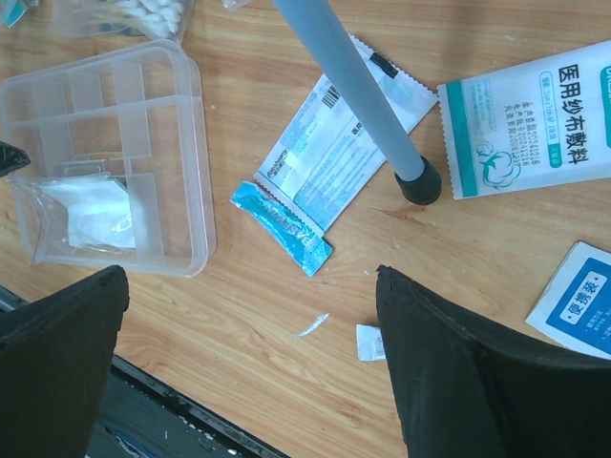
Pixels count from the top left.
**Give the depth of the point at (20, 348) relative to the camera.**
8 centimetres

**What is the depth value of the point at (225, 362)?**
31 centimetres

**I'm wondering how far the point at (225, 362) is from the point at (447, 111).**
23 centimetres

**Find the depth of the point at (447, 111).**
22 centimetres

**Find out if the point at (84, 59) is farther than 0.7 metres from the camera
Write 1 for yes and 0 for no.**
0

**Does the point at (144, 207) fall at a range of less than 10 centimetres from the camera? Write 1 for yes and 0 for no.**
0

